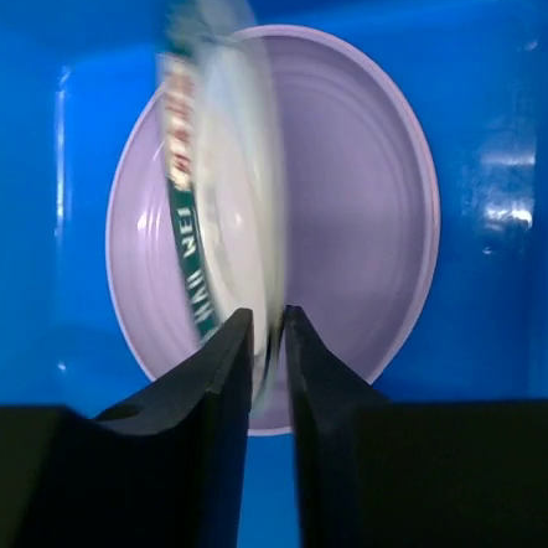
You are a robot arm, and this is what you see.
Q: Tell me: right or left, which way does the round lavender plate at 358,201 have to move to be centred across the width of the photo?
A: left
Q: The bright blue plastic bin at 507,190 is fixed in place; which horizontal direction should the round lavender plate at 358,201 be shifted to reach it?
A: right
